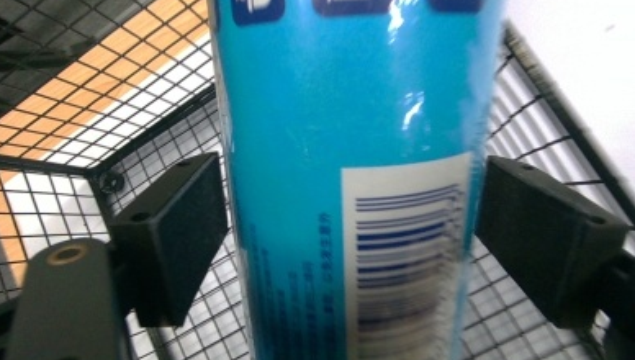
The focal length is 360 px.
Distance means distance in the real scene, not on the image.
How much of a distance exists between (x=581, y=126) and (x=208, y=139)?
19.2cm

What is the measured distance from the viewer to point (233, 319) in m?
0.192

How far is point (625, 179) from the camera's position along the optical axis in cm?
16.0

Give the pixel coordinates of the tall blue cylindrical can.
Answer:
[357,185]

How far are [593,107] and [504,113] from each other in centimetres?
4.0

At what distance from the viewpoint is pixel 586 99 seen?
0.547ft

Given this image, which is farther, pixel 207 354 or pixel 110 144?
pixel 110 144

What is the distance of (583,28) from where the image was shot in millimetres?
170

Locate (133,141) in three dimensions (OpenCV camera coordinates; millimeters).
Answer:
(-113, -24, 222)

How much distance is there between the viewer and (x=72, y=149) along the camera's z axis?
0.229m

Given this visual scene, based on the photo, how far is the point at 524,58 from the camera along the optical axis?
174 mm

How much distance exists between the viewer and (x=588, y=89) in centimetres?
16.7

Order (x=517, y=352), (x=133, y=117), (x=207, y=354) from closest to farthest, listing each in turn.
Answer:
(x=517, y=352) < (x=207, y=354) < (x=133, y=117)

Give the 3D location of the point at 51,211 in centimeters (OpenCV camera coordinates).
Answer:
(-16.6, 2.0, 22.4)

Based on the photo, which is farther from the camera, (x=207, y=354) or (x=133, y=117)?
(x=133, y=117)

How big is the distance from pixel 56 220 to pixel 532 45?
0.951 ft

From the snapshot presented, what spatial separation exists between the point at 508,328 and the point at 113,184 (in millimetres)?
238

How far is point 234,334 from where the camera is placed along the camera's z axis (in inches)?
7.53
